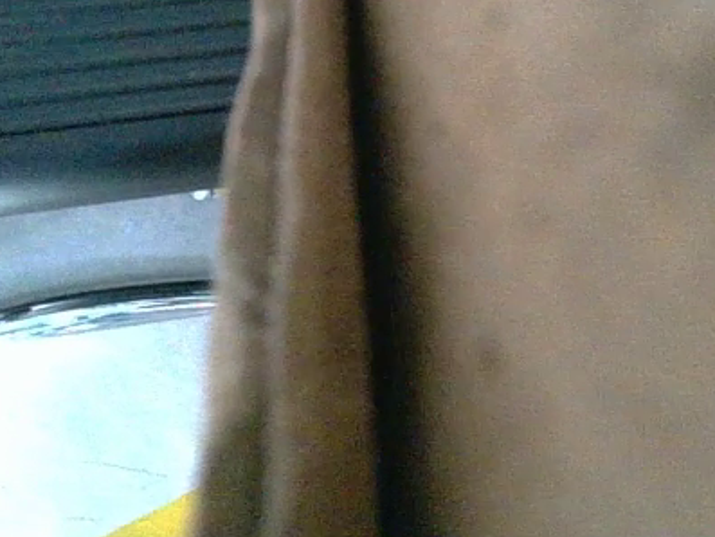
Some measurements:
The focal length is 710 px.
Question: How far off is the spot at (162, 220) from whoever took this picture? Give it in millimeters. Number only.
Answer: 196

Question: camera to the spot at (4, 518) distance pls
Give it in millimeters. Number only.
Answer: 206

Question: Depth reading at the spot at (150, 427)? Give it in millimeters. Number only.
Answer: 207

